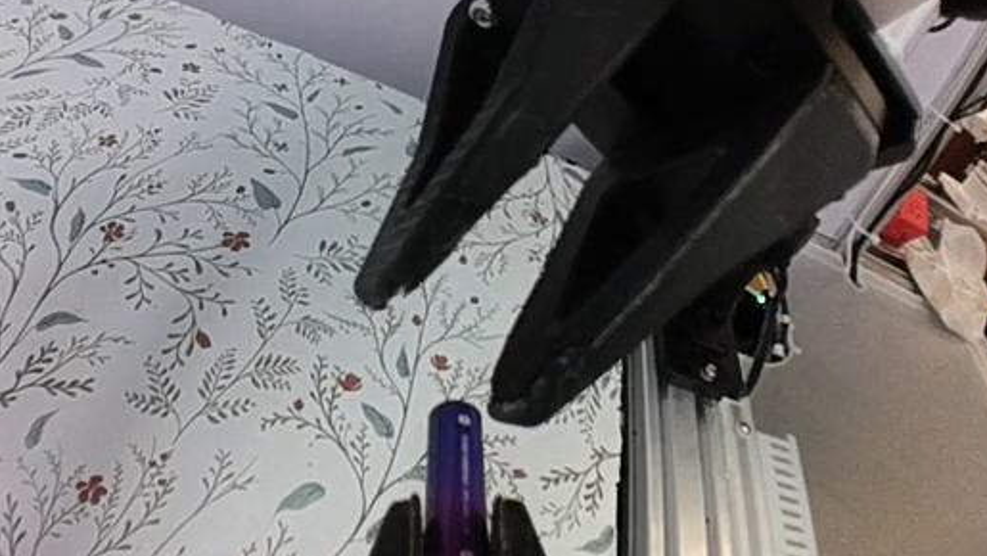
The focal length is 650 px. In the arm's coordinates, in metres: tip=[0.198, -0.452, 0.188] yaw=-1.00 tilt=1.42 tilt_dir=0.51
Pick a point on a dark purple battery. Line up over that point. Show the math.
Dark purple battery: pixel (455, 514)
Going straight down, the gripper lands at: (455, 525)
Offset right in the image ~ -0.001 m
Offset up in the image ~ 0.000 m
Image right, in the arm's axes = (cos(yaw), sin(yaw)) = (cos(-1.00), sin(-1.00)) = (0.540, -0.841)
Image up, in the arm's axes = (-sin(yaw), cos(yaw)) = (0.841, 0.540)
Move = offset right * image right + offset up * image up = -0.001 * (0.540, -0.841) + 0.000 * (0.841, 0.540) = (-0.001, 0.001) m
New position = tip + move = (0.198, -0.452) + (-0.001, 0.001) = (0.197, -0.451) m
Distance to move = sqrt((-0.001)**2 + 0.001**2) = 0.001 m
Lined up before moving (within 0.02 m)? 0.001 < 0.02, so yes
